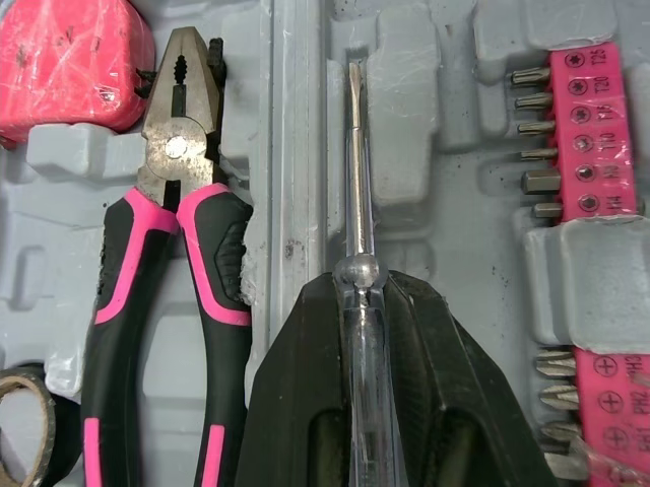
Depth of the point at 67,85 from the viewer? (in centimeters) ~13.4 cm
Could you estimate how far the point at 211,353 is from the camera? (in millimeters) ~110 mm
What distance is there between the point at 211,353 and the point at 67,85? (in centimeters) ~10.5 cm
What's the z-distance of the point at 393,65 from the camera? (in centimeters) ~11.3 cm
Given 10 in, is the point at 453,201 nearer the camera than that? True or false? true
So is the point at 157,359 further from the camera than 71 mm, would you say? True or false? true
